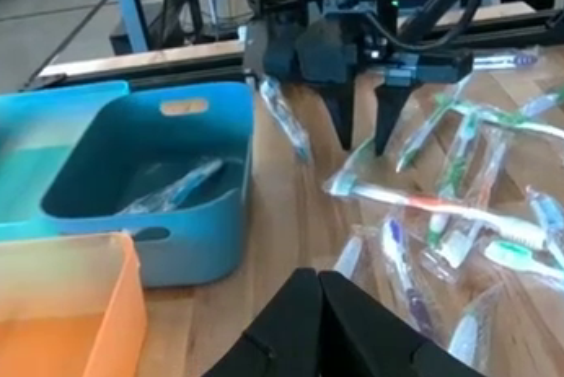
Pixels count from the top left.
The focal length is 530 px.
<question>The dark blue bin seen at column 165, row 128 and the toothbrush seen at column 546, row 208: which one is nearer to the camera?</question>
<answer>toothbrush</answer>
<question>The dark blue bin seen at column 165, row 128: how wide? Answer in centimeters.</question>
<answer>17.0</answer>
<question>Measure the straight-line distance from the dark blue bin seen at column 165, row 128 to the toothbrush seen at column 546, row 208. Answer in centimeters.</question>
<answer>34.5</answer>
